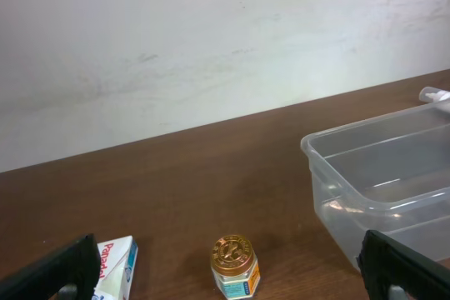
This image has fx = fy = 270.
> on the wrist cam picture how far up or down is the container at (234, 259) from where the fingers aim
Roughly is fine. Reply in plain English.
I'd say 117 millimetres down.
> If I'm looking through this camera, how far away is the container at (234, 259)? Roughly is fine. Reply in plain English.
Somewhere near 236 millimetres.
